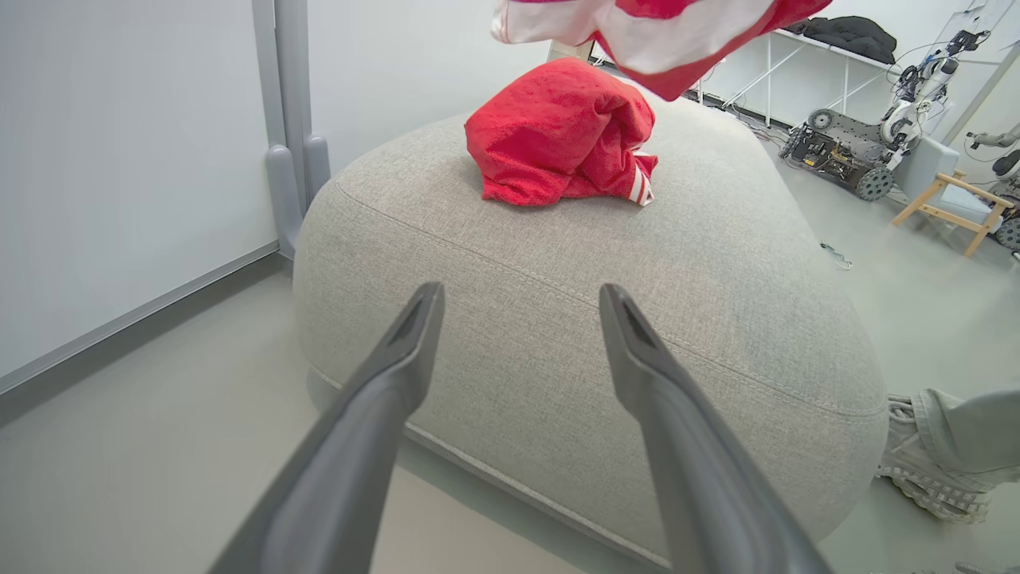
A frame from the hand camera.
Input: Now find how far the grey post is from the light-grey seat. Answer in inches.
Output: approximately 19.1 inches
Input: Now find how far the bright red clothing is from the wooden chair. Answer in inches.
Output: approximately 113.4 inches
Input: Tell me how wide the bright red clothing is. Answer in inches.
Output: approximately 6.4 inches
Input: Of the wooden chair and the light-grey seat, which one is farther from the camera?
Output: the wooden chair
